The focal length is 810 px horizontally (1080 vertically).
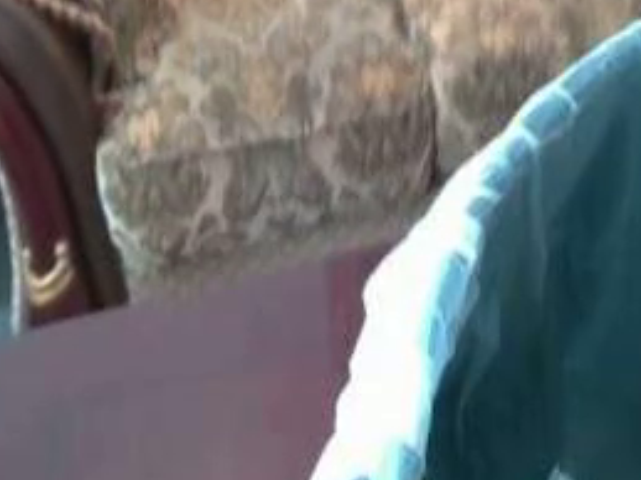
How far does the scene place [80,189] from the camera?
1255 millimetres

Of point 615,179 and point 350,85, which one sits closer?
point 615,179

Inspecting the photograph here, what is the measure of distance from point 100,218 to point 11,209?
134 mm

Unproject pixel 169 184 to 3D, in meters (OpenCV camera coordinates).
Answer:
(-0.231, -0.065, 1.226)

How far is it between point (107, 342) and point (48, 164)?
1.532 feet

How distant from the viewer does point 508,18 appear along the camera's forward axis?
4.155 ft

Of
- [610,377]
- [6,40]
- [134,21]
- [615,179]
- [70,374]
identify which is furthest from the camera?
[134,21]

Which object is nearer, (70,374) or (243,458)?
(243,458)

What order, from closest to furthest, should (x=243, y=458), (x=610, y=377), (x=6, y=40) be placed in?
(x=610, y=377) → (x=243, y=458) → (x=6, y=40)

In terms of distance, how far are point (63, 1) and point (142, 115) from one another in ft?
0.559

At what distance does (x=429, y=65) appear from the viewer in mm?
1260

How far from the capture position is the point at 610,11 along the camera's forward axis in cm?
126.2

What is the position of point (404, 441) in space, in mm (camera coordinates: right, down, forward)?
(18, 32, 170)

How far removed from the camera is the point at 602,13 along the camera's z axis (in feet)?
4.134

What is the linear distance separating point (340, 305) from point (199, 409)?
169 mm

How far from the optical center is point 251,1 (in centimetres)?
141.0

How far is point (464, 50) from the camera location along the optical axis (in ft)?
4.083

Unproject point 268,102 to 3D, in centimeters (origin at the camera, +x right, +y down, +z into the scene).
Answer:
(-8.0, -15.9, 123.0)

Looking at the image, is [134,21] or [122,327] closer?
[122,327]

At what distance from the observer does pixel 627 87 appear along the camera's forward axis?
8.71 inches

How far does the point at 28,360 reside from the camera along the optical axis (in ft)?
2.710

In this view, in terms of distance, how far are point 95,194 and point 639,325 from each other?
3.657ft

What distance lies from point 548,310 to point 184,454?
0.548 meters
